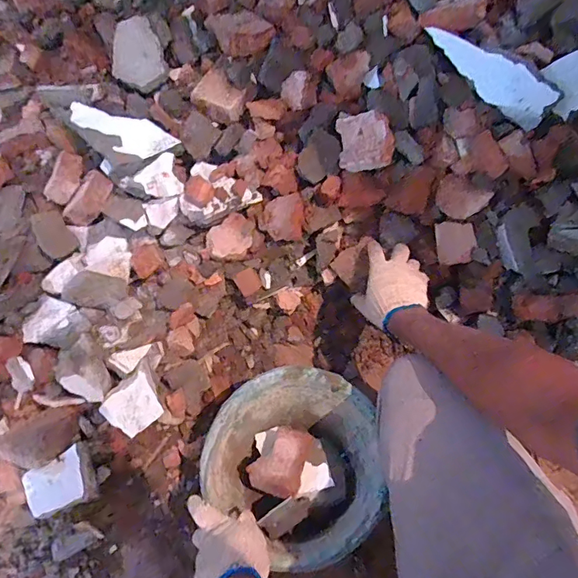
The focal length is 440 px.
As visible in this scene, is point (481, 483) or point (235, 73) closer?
point (481, 483)

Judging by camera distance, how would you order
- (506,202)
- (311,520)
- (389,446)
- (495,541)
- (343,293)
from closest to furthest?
(495,541), (389,446), (311,520), (506,202), (343,293)

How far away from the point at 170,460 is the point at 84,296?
0.32m

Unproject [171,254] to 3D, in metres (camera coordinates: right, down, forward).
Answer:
(-0.214, -0.064, 0.813)

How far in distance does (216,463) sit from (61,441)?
0.797 ft

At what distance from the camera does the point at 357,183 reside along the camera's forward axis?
2.548 feet

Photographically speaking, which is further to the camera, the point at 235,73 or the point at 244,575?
the point at 235,73

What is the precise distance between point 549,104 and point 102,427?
0.93 m

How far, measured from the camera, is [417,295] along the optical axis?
67.0 cm

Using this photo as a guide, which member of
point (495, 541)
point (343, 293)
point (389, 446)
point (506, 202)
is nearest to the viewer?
point (495, 541)

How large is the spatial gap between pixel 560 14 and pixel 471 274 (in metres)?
0.45

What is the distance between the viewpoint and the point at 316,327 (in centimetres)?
89.4

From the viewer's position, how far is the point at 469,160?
2.455ft

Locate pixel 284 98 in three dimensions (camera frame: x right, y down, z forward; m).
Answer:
(-0.009, -0.341, 0.795)

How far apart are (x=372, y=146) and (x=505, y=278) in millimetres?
321

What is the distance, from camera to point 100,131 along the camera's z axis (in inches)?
29.70

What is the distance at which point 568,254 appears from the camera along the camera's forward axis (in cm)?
73.6

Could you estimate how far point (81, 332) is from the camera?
0.73 meters

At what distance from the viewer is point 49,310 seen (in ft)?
2.50

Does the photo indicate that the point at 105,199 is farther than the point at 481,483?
Yes

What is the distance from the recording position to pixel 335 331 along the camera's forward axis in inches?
34.84

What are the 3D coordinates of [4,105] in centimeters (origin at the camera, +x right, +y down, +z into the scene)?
(-55.3, -35.5, 86.3)

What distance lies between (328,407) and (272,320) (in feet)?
0.75
